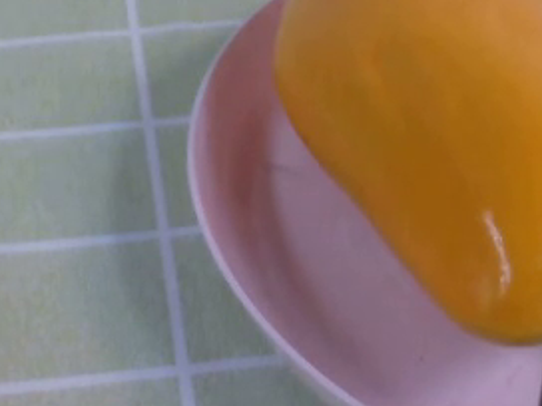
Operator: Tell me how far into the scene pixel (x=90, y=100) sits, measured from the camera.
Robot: Approx. 31.9 cm
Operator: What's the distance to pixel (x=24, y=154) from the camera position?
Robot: Approx. 30.4 cm
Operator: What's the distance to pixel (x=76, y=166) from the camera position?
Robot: Approx. 30.2 cm
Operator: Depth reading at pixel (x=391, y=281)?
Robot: Approx. 27.5 cm
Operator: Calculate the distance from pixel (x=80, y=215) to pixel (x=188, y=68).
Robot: Approx. 6.1 cm
